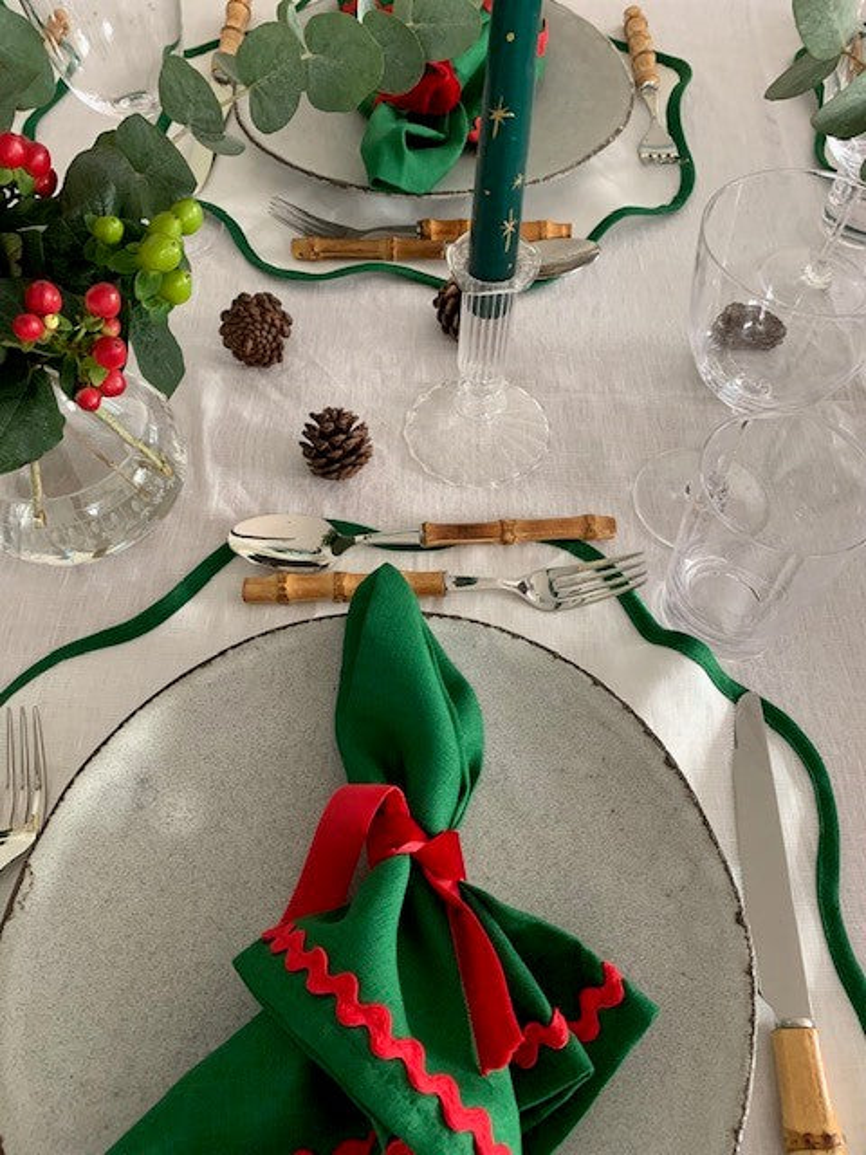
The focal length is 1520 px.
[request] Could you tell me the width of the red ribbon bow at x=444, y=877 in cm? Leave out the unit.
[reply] 7.3
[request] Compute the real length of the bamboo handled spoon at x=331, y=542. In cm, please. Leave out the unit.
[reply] 18.2
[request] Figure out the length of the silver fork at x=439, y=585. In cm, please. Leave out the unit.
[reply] 18.5
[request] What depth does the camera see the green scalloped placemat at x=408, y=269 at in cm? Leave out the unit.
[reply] 82.4
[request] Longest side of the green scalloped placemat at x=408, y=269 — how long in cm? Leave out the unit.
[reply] 37.6
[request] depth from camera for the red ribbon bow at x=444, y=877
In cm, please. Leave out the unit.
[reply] 57.2
